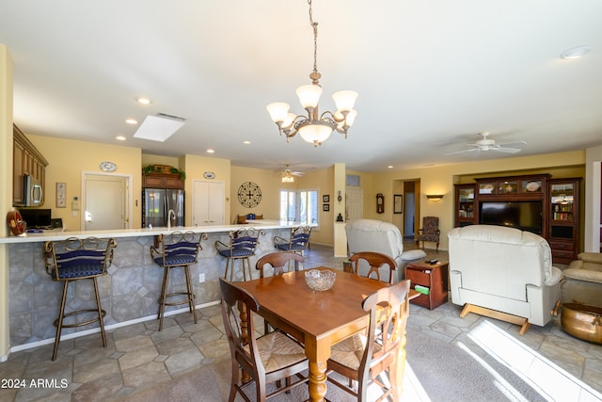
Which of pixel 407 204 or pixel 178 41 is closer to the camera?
pixel 178 41

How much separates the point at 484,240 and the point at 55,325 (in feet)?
14.8

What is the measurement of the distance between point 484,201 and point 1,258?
8967 mm

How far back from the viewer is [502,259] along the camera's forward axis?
117 inches

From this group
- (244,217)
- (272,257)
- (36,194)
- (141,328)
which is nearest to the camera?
(272,257)

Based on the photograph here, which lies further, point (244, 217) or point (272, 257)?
point (244, 217)

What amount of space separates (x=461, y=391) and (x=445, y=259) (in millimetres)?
5345

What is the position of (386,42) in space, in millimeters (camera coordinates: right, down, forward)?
(662, -1230, 2102)

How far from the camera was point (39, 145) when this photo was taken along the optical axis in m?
5.03

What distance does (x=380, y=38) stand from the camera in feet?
6.70

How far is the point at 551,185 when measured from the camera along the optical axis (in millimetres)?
6281

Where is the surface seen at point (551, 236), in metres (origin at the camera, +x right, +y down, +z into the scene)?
(5.84, 0.83, 6.30)

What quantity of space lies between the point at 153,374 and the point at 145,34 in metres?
2.67

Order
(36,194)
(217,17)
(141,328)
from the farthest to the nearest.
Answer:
1. (36,194)
2. (141,328)
3. (217,17)

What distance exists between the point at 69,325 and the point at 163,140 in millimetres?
3584

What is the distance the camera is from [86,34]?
6.65 feet

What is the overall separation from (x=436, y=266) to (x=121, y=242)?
13.1ft

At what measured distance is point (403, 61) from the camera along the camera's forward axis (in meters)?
2.38

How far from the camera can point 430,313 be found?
11.5 feet

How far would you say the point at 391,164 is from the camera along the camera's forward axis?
26.1 ft

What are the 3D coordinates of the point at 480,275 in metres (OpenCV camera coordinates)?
(2.12, 0.88, 3.20)

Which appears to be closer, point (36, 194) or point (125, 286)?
point (125, 286)

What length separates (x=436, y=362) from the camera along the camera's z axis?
2373mm
